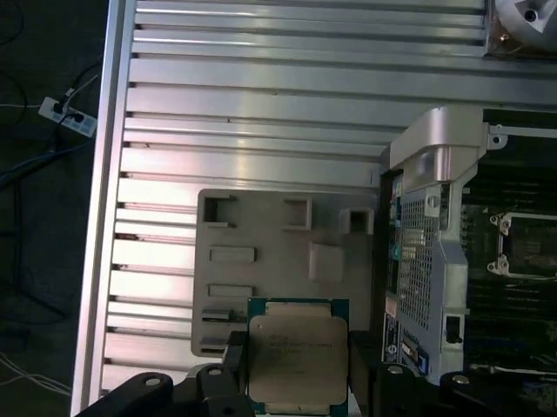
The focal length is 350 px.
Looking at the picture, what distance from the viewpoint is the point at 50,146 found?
1258 mm

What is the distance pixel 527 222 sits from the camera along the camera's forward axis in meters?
0.397

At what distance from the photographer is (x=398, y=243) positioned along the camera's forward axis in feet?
1.226

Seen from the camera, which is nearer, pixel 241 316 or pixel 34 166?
pixel 241 316

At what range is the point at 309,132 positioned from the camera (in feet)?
1.425

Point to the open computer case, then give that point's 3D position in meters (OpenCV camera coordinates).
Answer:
(435, 218), at (0.128, 0.004, 0.278)

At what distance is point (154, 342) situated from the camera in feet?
1.416

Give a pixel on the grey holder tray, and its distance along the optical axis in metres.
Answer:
[262,261], 0.421 metres

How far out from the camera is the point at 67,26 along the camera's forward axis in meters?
1.315

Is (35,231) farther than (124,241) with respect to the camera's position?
Yes

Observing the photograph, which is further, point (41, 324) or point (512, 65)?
point (41, 324)

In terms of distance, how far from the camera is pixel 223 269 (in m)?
0.420

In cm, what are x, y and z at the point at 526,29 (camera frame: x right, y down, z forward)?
(29.8, -22.0, 40.7)

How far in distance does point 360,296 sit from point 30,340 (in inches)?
54.47

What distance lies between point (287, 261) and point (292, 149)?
5.51 inches

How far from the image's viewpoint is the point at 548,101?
1.387 ft

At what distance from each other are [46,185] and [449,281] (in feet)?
4.727

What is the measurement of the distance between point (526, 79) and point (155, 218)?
19.64 inches

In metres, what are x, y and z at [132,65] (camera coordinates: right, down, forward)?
(-0.189, -0.195, 0.449)

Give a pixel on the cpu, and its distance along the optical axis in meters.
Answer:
(296, 356), 0.148 meters
